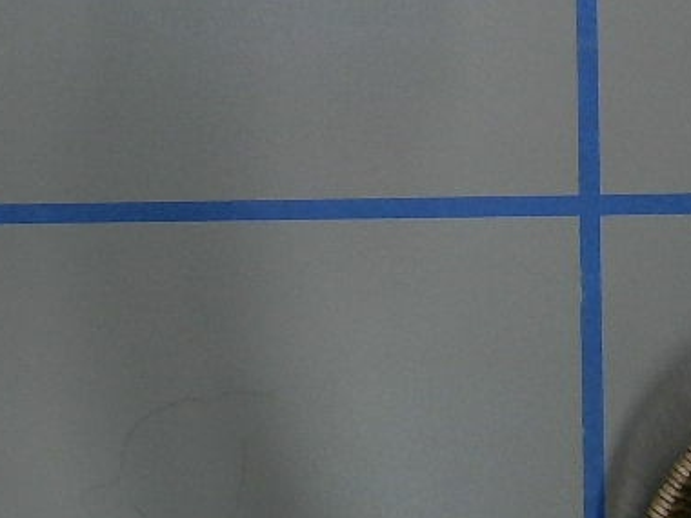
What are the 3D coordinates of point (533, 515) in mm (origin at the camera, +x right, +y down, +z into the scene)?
(90, 124, 424)

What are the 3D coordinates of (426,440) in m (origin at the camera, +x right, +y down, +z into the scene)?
(0.039, 0.088, 0.421)

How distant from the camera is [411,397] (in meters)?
0.419

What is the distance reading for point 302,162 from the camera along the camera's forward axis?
0.413 meters

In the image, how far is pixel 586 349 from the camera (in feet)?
1.387

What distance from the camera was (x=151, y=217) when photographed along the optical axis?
1.347 ft

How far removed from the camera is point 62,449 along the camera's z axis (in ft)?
1.353

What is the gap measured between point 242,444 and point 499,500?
127mm

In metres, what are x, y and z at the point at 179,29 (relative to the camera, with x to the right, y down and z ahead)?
(-0.083, -0.114, 0.408)

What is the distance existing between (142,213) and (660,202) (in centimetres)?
25.3

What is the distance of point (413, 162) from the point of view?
0.415 metres

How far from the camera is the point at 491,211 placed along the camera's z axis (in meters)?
0.418

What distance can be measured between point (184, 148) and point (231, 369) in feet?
0.369

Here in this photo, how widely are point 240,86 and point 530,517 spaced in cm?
25.3

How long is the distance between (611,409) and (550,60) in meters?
0.172

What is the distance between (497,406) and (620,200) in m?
0.117

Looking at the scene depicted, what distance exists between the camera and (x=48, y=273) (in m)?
0.409

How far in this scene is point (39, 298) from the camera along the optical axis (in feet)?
1.342
